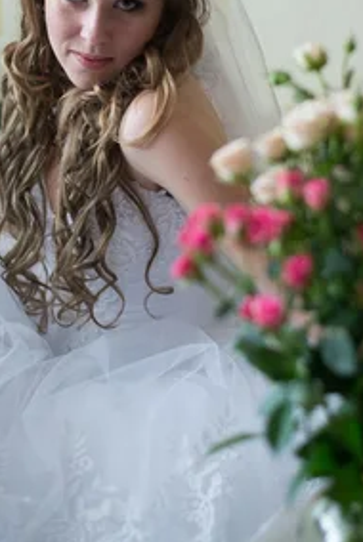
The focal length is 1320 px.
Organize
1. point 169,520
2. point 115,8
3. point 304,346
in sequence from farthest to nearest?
point 115,8 > point 169,520 > point 304,346

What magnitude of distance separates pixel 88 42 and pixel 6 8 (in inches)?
53.3

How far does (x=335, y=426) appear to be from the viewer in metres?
0.95

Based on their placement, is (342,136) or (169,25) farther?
(169,25)

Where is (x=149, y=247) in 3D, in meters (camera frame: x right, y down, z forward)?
(-0.05, -0.04, 2.00)

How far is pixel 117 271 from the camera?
2.01m

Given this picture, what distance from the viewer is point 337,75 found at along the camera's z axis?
286 centimetres

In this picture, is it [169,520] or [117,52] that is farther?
[117,52]

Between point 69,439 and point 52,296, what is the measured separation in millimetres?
402

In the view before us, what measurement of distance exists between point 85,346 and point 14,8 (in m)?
1.45

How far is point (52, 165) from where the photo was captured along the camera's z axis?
2.05 meters

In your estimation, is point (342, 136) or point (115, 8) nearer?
point (342, 136)

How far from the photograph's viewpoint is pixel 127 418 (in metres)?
1.66

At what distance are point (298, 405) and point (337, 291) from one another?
88 millimetres

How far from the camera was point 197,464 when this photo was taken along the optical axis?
1560mm

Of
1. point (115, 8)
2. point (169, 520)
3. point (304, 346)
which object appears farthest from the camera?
point (115, 8)

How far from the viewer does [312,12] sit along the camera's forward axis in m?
2.83

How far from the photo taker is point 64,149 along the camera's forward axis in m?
2.00

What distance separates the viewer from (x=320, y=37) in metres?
2.83

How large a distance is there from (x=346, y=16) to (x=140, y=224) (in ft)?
3.34

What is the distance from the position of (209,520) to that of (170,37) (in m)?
0.78

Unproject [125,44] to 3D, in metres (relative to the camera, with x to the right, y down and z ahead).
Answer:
(-0.08, -0.33, 1.90)

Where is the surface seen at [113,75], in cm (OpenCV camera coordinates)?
(-10, -29, 195)
